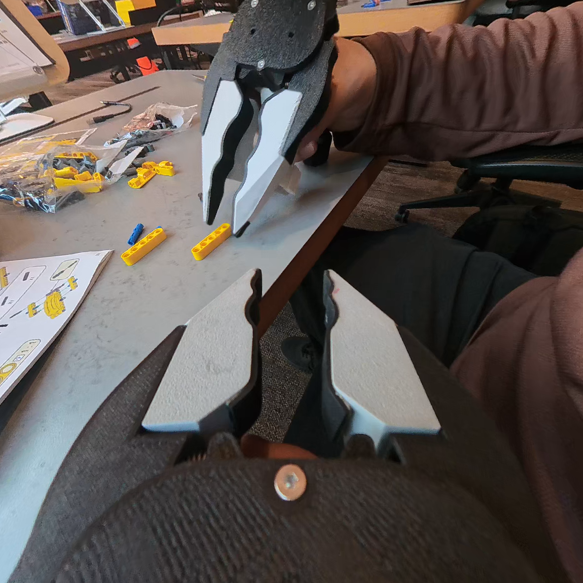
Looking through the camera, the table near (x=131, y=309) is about 17.6 centimeters away.
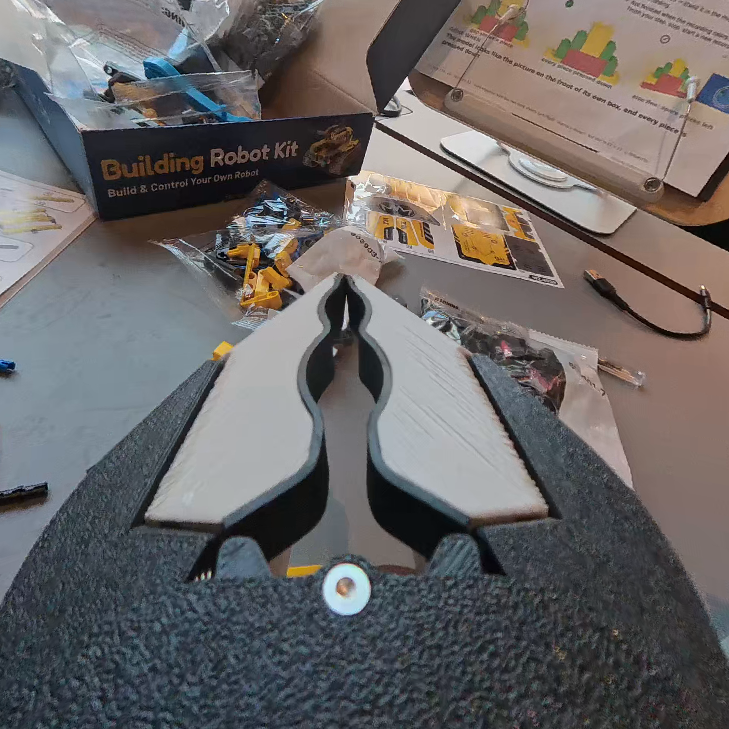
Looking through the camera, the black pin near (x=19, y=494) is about 15.2 centimeters away.
